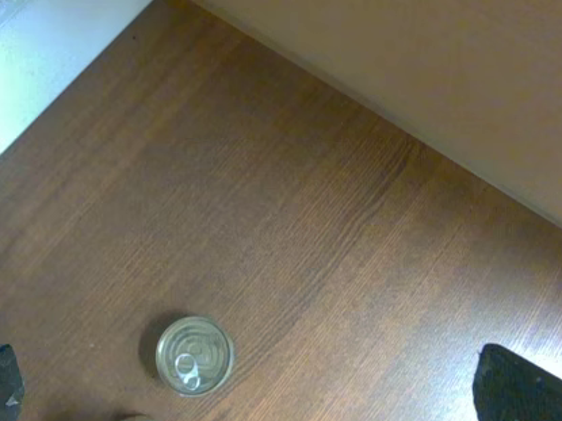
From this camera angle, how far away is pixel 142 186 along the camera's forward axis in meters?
0.519

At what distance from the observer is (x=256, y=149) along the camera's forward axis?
0.531m

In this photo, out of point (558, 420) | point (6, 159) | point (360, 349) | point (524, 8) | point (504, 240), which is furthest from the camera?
point (6, 159)

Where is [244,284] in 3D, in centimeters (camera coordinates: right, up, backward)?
(-4.1, -8.2, -48.3)

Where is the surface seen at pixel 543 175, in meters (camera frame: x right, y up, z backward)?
(0.259, 0.035, -0.450)

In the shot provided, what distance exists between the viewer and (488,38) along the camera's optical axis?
14.22 inches

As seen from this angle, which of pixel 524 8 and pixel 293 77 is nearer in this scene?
pixel 524 8

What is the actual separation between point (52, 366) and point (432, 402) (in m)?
0.398

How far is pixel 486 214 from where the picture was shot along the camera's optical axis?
1.653 ft

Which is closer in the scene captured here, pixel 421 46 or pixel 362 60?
pixel 421 46

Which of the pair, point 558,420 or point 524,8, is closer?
point 558,420

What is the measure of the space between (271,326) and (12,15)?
0.424 metres

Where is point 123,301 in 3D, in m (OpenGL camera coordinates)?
(-0.175, -0.101, -0.478)

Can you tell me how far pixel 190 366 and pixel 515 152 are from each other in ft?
1.262

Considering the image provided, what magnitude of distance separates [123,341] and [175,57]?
1.191 feet

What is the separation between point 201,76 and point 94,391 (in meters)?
0.394

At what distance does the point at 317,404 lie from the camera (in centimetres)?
44.6

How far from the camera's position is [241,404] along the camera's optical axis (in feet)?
1.465

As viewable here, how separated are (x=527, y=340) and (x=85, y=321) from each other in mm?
466

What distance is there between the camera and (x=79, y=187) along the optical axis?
52.0 centimetres

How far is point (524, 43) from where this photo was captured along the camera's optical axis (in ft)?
1.133

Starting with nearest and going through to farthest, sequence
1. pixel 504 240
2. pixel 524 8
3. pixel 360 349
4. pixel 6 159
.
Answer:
pixel 524 8, pixel 360 349, pixel 504 240, pixel 6 159

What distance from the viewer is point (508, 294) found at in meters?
0.477
